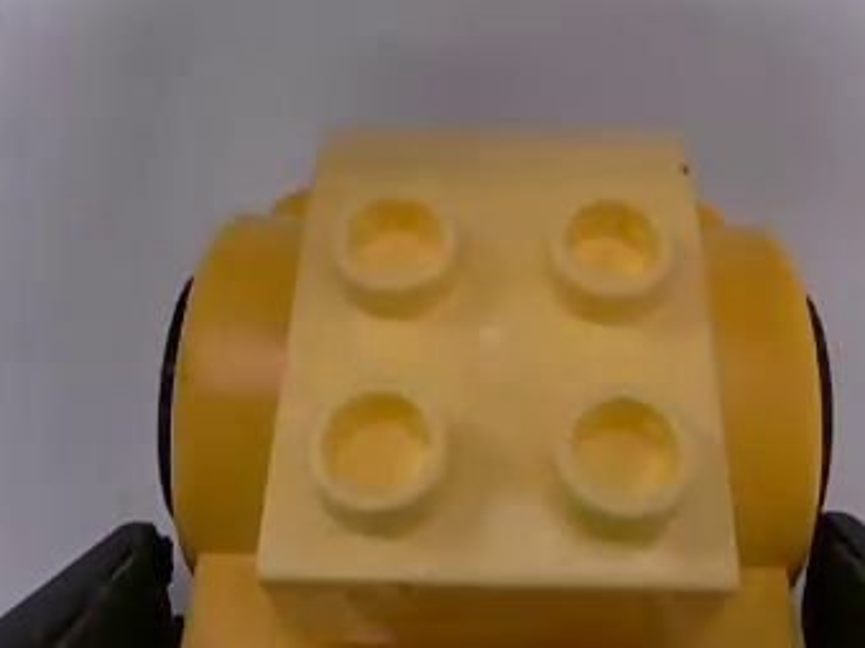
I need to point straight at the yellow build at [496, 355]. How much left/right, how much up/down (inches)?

right: 0.0 inches, then up: 1.1 inches

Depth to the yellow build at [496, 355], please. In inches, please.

3.1 inches

